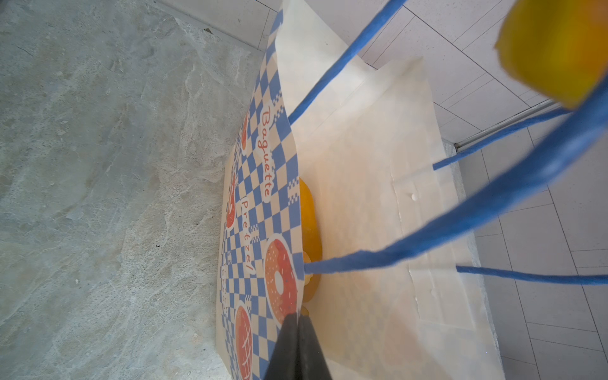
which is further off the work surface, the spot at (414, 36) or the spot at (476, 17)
spot at (476, 17)
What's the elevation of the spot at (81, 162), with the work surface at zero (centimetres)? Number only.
0.0
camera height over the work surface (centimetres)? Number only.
36.2
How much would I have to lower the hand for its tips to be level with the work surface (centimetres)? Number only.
26.7
